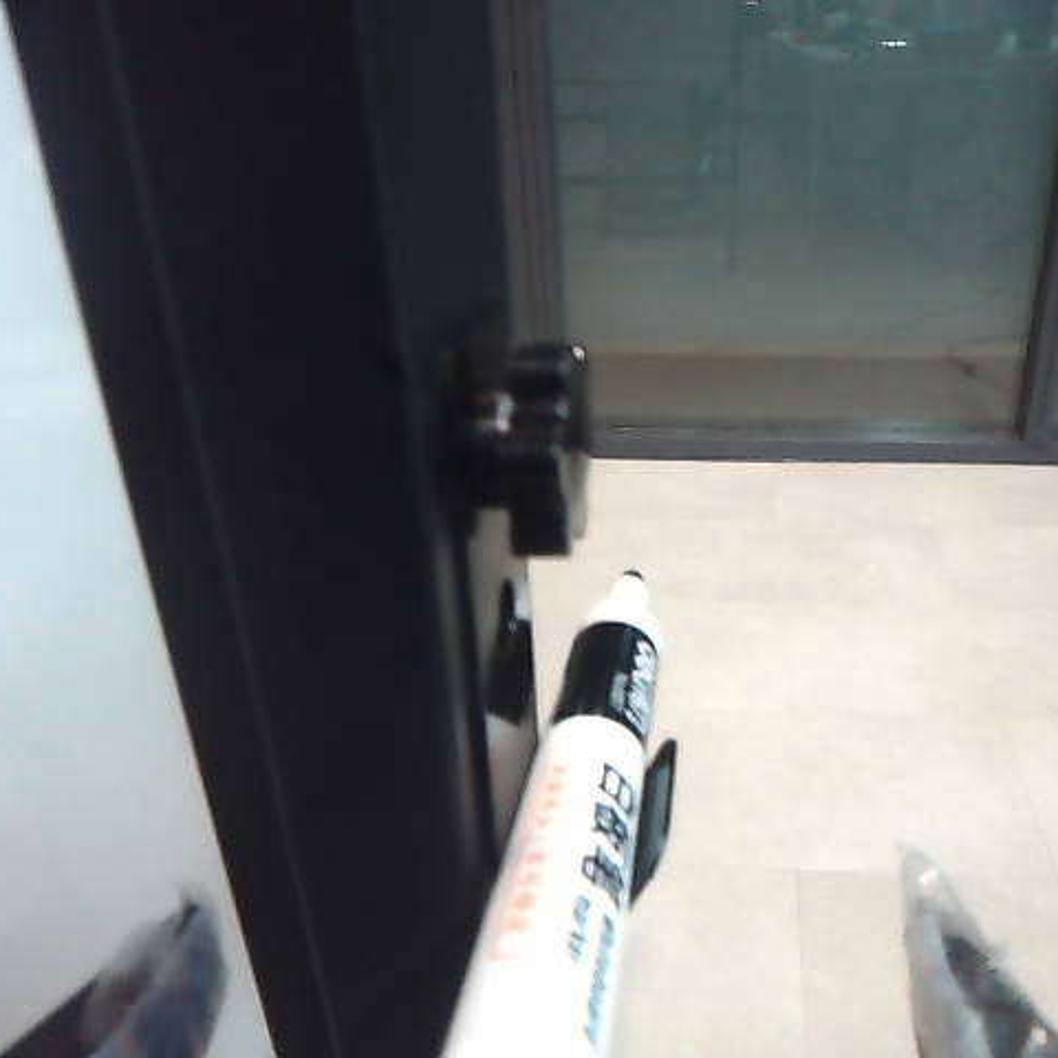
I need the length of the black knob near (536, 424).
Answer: About 2.1 centimetres
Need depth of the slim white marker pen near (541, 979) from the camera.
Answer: About 9.7 centimetres
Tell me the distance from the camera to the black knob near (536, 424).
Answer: About 9.7 centimetres
